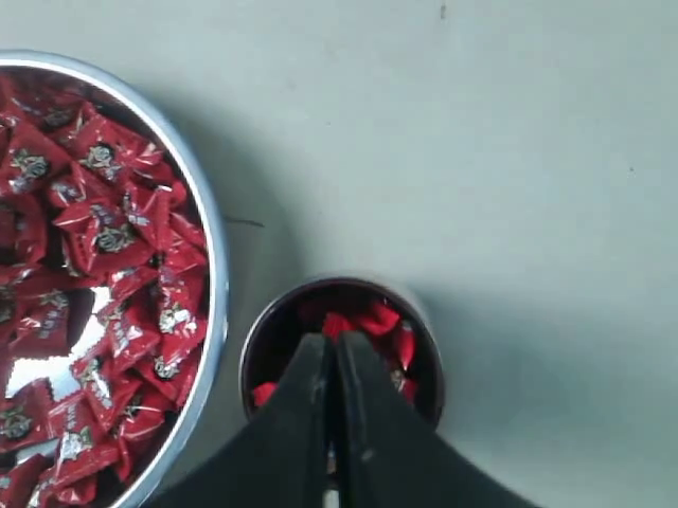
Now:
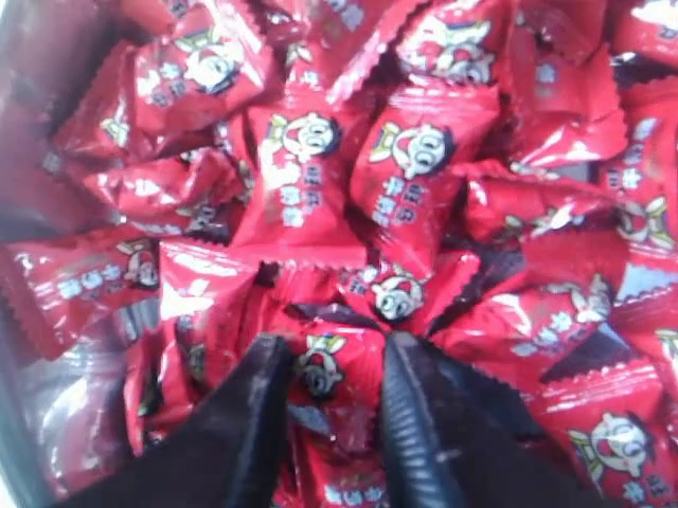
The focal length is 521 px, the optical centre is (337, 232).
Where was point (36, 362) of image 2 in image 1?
out of view
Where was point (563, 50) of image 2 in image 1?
[25, 214]
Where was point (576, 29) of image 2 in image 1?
[25, 205]
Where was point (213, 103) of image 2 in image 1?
out of view
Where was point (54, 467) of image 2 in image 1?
out of view
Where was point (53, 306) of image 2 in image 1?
out of view
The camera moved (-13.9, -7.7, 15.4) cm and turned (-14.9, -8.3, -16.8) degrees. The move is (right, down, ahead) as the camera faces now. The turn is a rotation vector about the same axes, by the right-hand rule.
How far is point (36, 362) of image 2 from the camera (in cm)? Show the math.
Match in image 1: out of view, so can't triangulate
Depth by eye ≈ 12.9 cm
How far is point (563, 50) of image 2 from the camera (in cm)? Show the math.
Match in image 1: (25, 214)
Lens distortion: small
Without the rotation = (25, 214) rotated by (14.9, 8.3, 16.8) degrees = (141, 2)
Disparity in x = 141 - 563 = -422 px
Pixels from centre = 141 - 337 = -196 px
Depth = (focal length · move right - pixels from centre · move ahead) / disparity = (521 · (-13.9) - (-196) · 15.4) / (-422) = (-7241.9 - (-3018.4)) / (-422) = -4223.5 / (-422) = 10.0 cm
